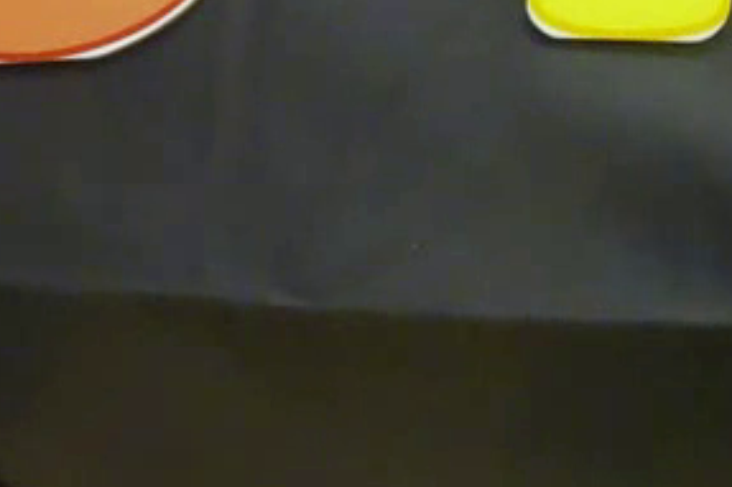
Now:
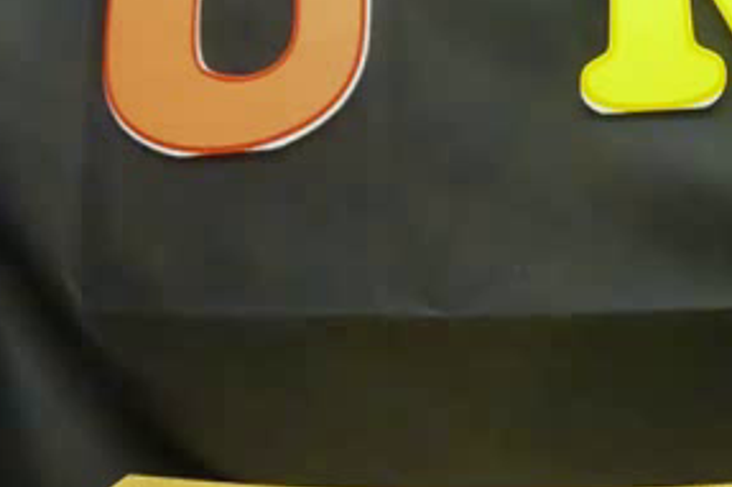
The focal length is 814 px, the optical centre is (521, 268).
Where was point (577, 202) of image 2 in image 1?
[507, 159]
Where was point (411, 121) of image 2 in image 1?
[286, 31]
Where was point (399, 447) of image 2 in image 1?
[231, 485]
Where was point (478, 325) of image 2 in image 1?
[347, 325]
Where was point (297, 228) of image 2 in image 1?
[112, 171]
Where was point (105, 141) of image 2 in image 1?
out of view
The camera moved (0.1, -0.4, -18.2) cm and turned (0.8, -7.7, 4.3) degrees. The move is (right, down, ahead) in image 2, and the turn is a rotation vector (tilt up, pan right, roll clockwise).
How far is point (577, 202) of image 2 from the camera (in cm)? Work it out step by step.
Match in image 1: (507, 159)
Lens distortion: too large to triangulate
Depth ≈ 59.3 cm
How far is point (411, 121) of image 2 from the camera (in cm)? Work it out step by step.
Match in image 1: (286, 31)
Lens distortion: too large to triangulate
Depth ≈ 61.1 cm
